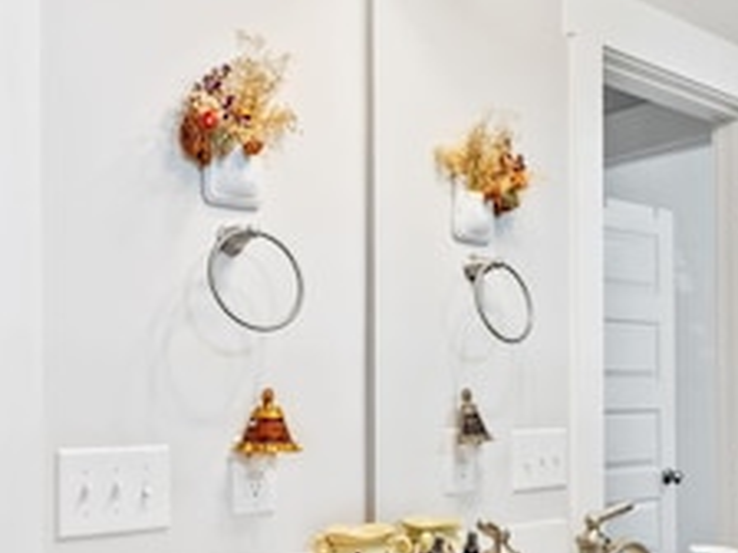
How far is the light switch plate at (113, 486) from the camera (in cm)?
131.7
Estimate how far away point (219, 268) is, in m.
1.46
